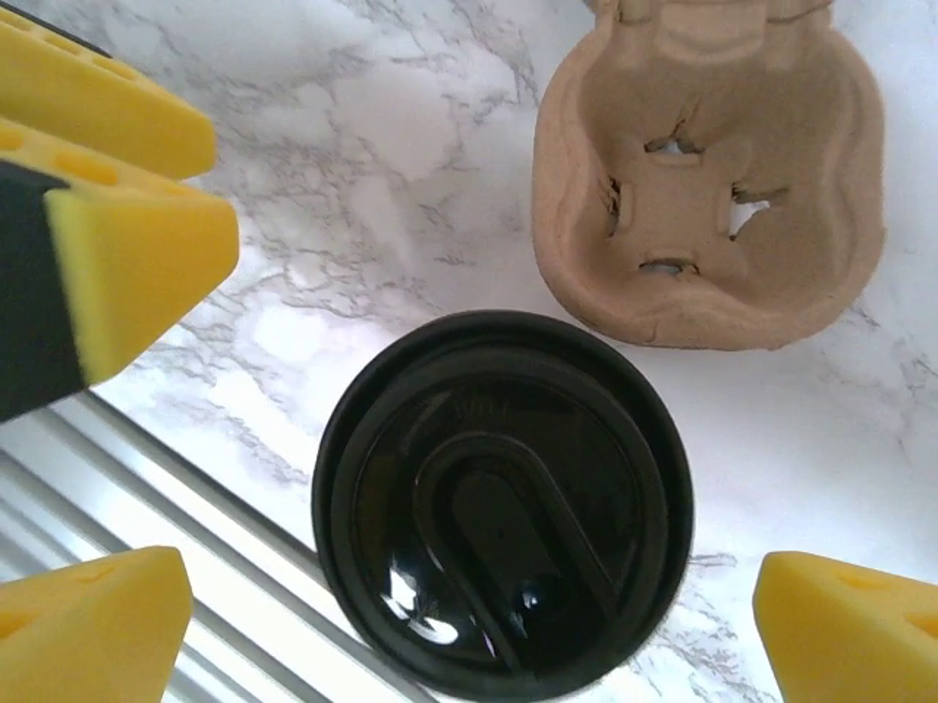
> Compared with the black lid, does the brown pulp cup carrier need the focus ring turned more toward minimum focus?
no
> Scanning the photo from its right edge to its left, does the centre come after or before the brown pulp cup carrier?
after
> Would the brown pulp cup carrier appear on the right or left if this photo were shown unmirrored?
right
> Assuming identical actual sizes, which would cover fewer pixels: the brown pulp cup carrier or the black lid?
the brown pulp cup carrier
